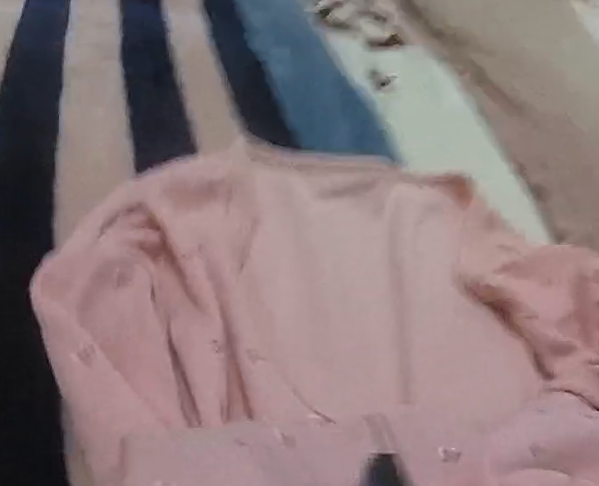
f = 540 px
The point at (185,479) has a depth from the camera of 110 mm.
Looking at the point at (106,31) and the pink garment at pixel (288,337), the one further back is the point at (106,31).
Measured point to point, the pink garment at pixel (288,337) and the point at (324,393) are 24 mm apart.
